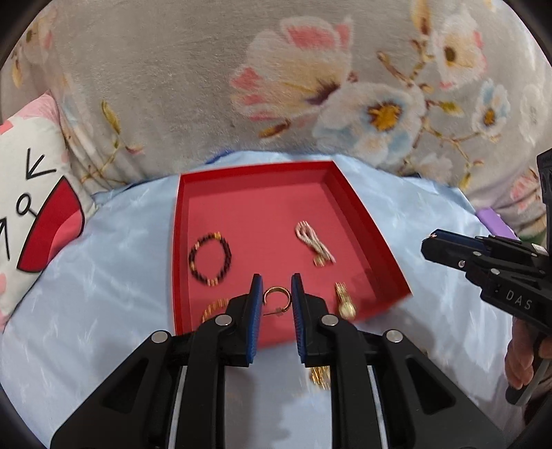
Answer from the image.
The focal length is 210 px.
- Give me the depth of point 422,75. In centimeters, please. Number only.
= 22.4
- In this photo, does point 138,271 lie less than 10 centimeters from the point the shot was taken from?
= no
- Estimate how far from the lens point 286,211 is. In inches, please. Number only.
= 12.5
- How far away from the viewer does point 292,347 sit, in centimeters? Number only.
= 19.3
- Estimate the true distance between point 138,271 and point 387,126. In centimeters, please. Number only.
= 46.0
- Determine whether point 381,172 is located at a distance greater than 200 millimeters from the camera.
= yes
